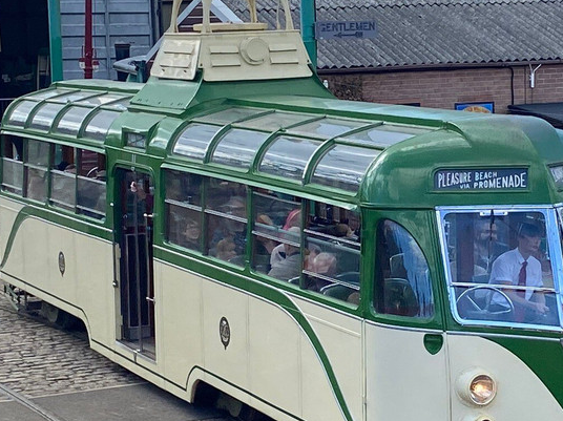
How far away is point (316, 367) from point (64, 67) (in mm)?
34888

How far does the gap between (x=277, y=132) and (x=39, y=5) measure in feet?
123

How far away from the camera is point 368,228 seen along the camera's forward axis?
29.5 feet

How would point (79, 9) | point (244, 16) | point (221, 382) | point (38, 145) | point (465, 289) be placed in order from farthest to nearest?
1. point (79, 9)
2. point (244, 16)
3. point (38, 145)
4. point (221, 382)
5. point (465, 289)

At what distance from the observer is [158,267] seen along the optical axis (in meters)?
12.5

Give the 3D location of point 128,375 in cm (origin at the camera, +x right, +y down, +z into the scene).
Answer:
(-152, 165, 1388)

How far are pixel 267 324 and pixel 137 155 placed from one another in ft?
10.1

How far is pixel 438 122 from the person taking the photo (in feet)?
31.0

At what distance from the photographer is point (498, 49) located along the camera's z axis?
2345 centimetres

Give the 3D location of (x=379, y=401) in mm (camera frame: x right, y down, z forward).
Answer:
(639, 1244, 8924)

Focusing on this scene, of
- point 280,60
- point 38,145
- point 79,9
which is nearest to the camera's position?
point 280,60

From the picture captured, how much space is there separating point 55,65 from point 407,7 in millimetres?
6656

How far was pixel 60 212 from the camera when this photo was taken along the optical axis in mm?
15144

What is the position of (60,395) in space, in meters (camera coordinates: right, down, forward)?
(-2.07, 1.73, 13.05)

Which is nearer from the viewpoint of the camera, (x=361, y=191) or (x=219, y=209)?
(x=361, y=191)

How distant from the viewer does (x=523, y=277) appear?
881 centimetres

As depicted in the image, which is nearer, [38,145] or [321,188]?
[321,188]

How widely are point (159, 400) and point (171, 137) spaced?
2457 millimetres

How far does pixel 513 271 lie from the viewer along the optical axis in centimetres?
882

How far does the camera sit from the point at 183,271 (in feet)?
39.2

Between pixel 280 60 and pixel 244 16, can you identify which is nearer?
pixel 280 60

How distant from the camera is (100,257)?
1385 centimetres

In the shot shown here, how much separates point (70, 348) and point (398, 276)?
7032 mm
